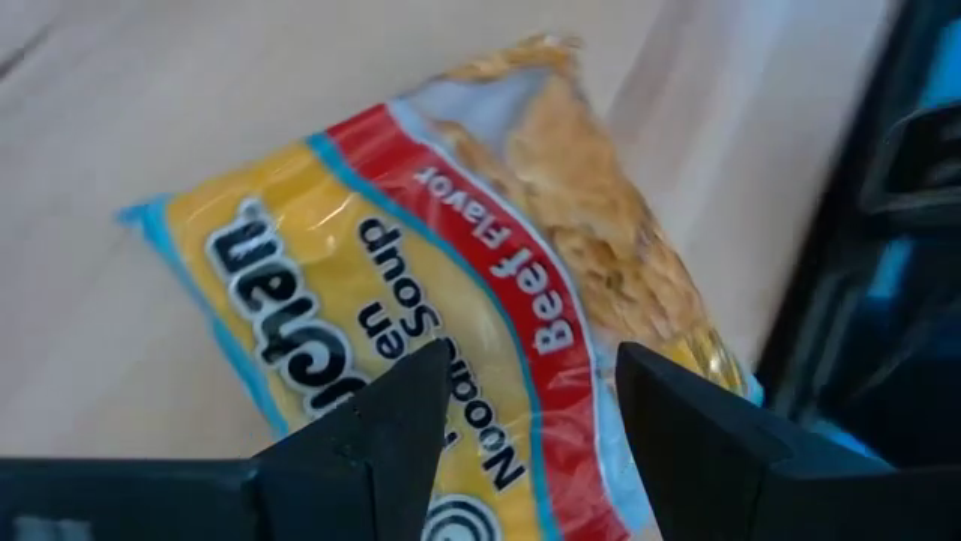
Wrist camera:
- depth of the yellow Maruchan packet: 114mm
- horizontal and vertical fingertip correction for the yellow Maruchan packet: 19mm left, then 28mm up
